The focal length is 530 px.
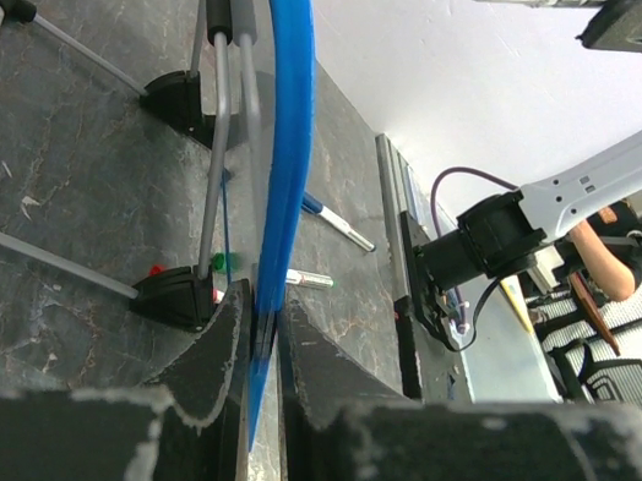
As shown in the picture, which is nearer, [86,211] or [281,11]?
[281,11]

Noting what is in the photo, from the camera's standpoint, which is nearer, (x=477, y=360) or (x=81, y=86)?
(x=81, y=86)

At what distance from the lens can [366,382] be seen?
3.24 inches

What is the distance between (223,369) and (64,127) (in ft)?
0.751

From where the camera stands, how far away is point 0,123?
0.758ft

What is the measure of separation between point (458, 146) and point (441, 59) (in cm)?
16.3

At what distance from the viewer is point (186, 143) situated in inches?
14.14

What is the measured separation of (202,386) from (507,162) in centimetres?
94.2

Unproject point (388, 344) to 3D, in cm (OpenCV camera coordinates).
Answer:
(6.0, 9.4, 49.2)

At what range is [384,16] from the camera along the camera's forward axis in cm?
77.3

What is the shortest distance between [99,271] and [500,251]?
18.19 inches

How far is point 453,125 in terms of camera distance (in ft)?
2.936

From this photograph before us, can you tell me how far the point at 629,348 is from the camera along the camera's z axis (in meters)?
3.593

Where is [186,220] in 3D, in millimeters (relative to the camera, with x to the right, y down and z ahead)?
(-82, -12, 319)

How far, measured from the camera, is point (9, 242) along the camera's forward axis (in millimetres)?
207

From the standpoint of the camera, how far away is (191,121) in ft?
1.146

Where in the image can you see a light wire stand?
(52,255)

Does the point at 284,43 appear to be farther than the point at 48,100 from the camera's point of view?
No
